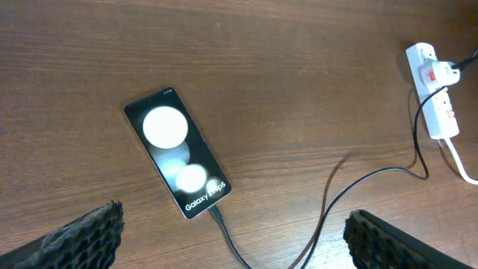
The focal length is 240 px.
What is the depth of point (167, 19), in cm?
35.8
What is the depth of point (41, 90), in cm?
28.3
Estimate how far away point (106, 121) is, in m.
0.30
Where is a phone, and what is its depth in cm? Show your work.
Location: (195, 179)
Edges: (147, 96), (210, 206)
Size in the image = √((210 − 147)² + (206 − 96)²) = 127 px
Physical size ≈ 16.5 cm
Depth = focal length × physical size ÷ size in the image = 240 × 16.5 ÷ 127 = 31.2 cm
